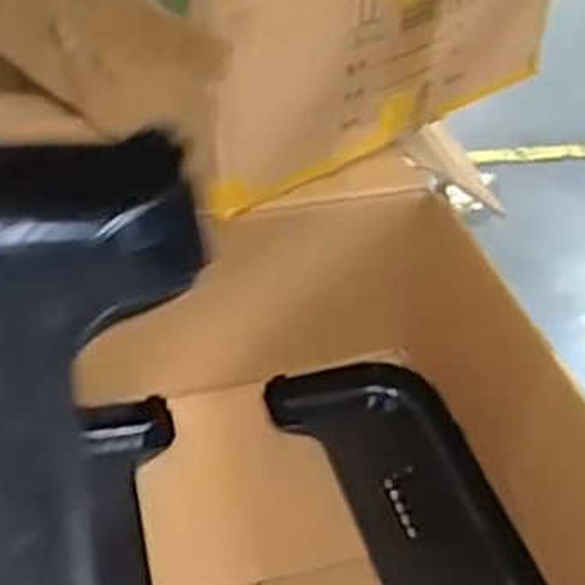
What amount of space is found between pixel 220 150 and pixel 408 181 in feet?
0.777

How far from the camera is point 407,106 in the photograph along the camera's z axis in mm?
1087

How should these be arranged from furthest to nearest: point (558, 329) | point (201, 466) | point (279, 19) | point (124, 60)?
point (558, 329)
point (201, 466)
point (124, 60)
point (279, 19)

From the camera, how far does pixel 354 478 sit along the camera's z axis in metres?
1.067

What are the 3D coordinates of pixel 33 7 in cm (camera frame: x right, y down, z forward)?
(-30.3, -33.2, 110.5)

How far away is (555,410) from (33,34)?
723 mm

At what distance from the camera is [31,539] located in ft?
0.980

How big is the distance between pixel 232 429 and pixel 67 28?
477 mm

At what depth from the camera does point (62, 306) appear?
0.332m

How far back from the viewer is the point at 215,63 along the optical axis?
868 mm

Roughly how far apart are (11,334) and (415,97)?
0.829 meters

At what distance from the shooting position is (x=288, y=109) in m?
0.959

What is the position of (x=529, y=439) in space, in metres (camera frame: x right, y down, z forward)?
(0.224, 0.138, 0.950)

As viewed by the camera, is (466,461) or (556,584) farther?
(466,461)

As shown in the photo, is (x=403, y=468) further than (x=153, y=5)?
Yes

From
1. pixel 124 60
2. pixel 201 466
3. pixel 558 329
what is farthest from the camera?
pixel 558 329

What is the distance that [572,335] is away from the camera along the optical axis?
1.684m

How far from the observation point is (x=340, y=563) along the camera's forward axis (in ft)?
3.255

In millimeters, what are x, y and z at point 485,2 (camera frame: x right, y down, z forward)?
(217, -325, 1076)

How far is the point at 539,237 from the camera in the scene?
1735 millimetres

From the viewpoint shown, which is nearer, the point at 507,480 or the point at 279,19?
the point at 279,19

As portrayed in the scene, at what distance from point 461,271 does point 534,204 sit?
80.7 cm

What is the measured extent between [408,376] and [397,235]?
0.161 meters
